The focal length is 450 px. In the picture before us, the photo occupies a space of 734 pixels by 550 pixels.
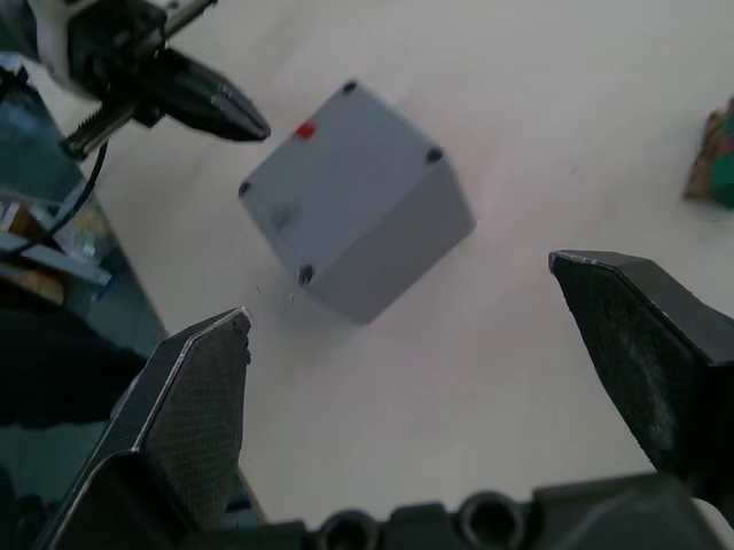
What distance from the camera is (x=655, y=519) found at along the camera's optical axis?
4.4 centimetres

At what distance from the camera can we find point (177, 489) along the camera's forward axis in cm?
6.4

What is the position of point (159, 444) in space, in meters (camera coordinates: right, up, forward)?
(-0.030, -0.024, 0.063)

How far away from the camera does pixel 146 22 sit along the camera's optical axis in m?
0.188

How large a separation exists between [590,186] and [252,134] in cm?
15.8

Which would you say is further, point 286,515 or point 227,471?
point 286,515

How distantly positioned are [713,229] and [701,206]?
12mm

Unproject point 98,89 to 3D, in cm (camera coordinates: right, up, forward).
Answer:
(-12.2, 8.3, 19.7)

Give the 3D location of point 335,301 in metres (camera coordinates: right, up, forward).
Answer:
(-0.014, -0.012, 0.186)

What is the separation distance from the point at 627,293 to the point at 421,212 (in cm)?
11.3

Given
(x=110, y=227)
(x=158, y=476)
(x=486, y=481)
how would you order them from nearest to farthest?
(x=158, y=476) → (x=486, y=481) → (x=110, y=227)

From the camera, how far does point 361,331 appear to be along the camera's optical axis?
21.6cm

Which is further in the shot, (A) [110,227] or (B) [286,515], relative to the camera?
(A) [110,227]

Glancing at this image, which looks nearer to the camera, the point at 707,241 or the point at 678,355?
the point at 678,355

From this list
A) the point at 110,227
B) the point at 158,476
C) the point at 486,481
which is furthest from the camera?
the point at 110,227

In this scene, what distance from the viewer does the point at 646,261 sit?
0.264 ft

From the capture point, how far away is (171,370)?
7.1cm

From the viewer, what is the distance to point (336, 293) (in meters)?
0.183

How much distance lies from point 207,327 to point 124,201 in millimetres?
297

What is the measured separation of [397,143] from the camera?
0.590 feet

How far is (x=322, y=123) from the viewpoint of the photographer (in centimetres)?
19.9

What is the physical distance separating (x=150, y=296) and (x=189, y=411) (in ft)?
0.783

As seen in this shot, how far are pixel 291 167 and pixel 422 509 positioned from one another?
0.540ft
